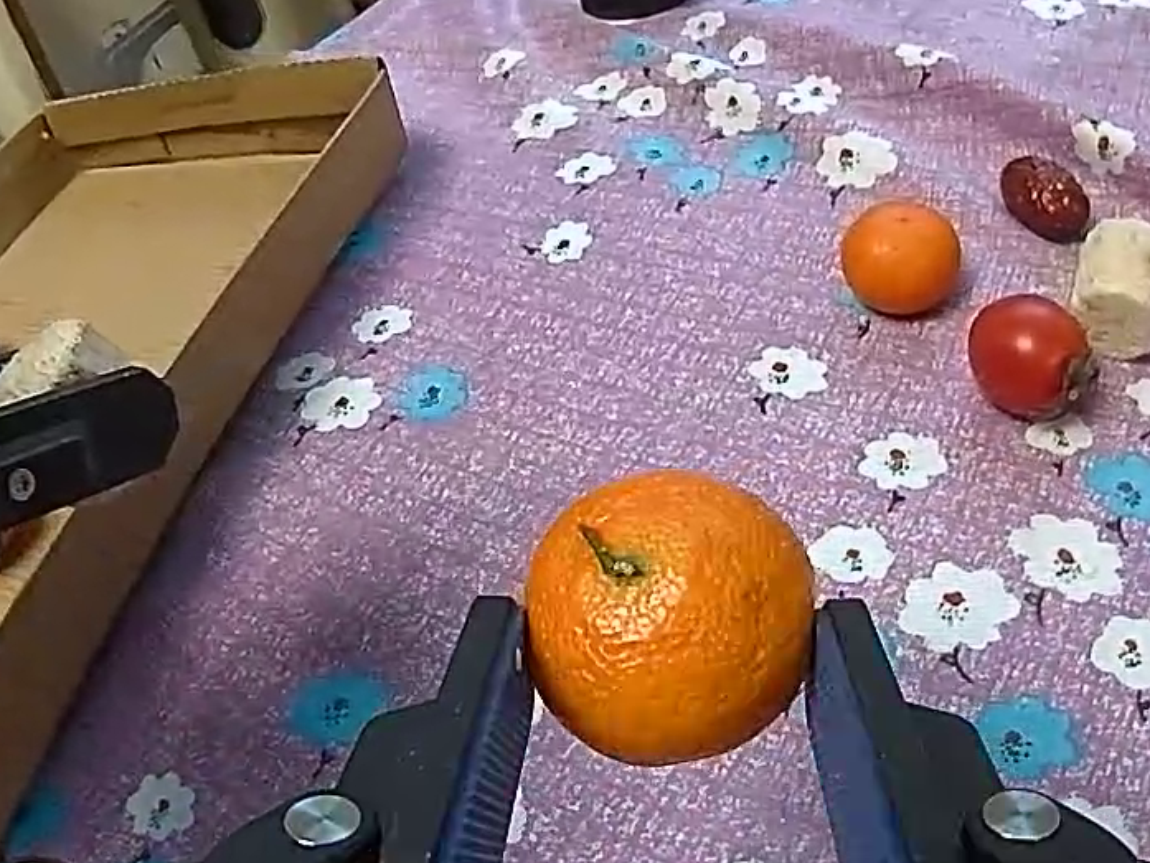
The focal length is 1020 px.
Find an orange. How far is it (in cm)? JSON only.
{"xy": [669, 617], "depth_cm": 10.6}
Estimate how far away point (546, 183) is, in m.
0.36
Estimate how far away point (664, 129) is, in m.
0.37
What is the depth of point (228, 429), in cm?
29.4
